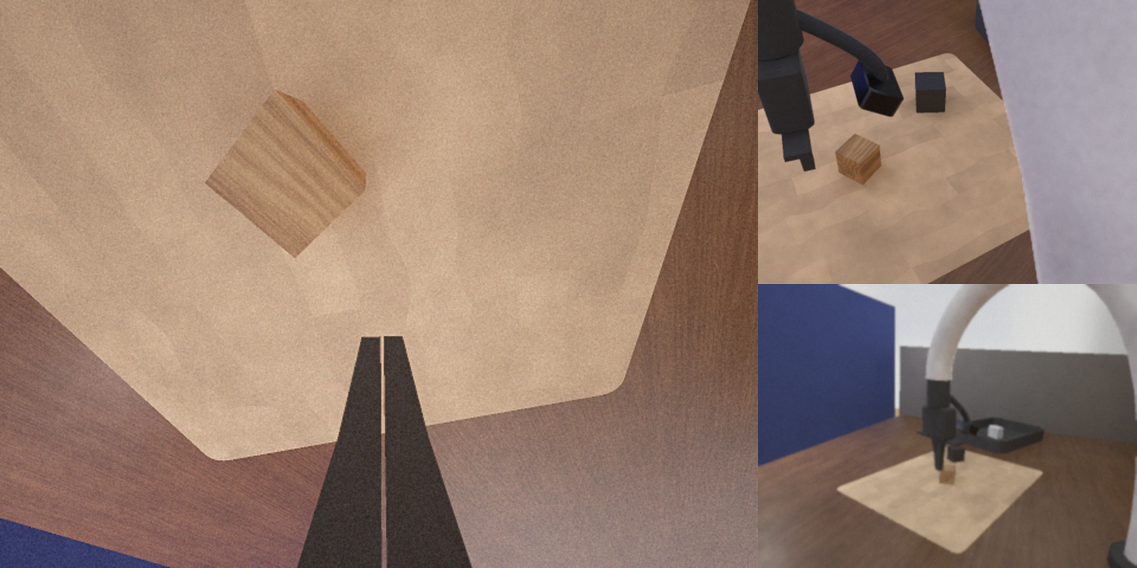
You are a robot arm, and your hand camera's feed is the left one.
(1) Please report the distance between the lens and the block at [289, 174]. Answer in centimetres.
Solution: The depth is 8.2 cm.
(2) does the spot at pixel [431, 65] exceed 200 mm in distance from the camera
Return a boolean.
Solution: false
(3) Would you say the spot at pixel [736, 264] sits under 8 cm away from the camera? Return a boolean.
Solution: false
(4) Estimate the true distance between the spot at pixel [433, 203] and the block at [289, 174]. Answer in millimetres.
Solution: I get 66 mm.
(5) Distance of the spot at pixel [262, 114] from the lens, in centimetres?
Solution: Maybe 7.4 cm.
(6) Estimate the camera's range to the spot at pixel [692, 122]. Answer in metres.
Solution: Depth: 0.109 m.
